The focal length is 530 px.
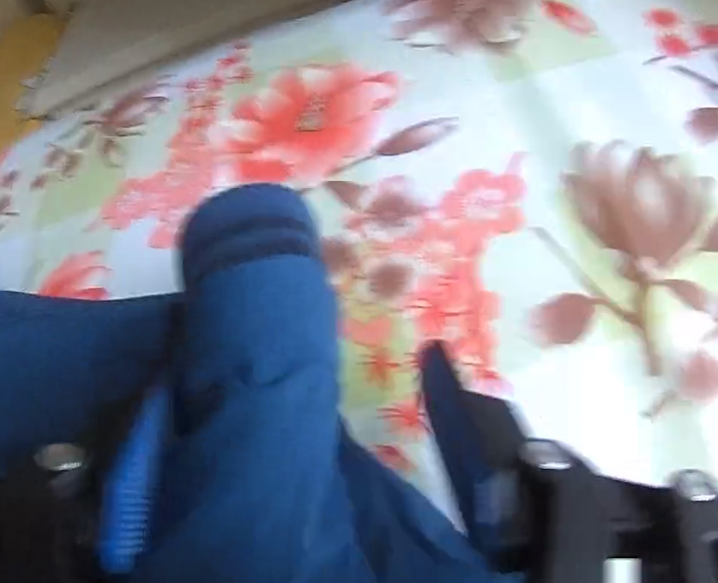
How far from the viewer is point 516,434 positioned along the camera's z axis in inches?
3.56

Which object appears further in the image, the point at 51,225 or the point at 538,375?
the point at 51,225

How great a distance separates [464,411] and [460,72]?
0.163 m

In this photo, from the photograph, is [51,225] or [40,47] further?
[40,47]

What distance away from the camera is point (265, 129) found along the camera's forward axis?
8.80 inches

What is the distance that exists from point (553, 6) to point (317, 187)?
14.7 cm

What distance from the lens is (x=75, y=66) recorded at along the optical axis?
605 millimetres

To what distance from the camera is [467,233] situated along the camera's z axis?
17.6 cm

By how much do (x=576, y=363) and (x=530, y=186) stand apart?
0.216 ft

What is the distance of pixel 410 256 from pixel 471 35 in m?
0.118

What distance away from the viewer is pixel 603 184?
17.0 cm

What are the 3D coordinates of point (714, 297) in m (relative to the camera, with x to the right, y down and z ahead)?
(0.114, 0.006, 0.141)

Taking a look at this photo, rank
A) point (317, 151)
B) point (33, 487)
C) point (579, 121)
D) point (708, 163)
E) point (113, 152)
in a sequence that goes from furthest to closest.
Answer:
point (113, 152)
point (317, 151)
point (579, 121)
point (708, 163)
point (33, 487)

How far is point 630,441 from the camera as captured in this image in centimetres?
13.2

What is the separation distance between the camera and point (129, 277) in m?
0.205

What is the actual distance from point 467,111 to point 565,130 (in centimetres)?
4.0

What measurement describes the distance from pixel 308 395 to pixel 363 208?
0.097 meters

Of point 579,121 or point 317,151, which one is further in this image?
point 317,151

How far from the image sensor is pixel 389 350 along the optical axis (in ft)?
0.540

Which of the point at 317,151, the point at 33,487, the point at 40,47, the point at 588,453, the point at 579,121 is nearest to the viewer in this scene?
the point at 33,487

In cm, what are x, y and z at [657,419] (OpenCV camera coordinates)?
(8.6, 3.9, 13.2)

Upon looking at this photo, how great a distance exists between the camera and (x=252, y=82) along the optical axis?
241 millimetres

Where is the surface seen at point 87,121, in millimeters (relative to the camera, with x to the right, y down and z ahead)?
(-158, -97, 268)
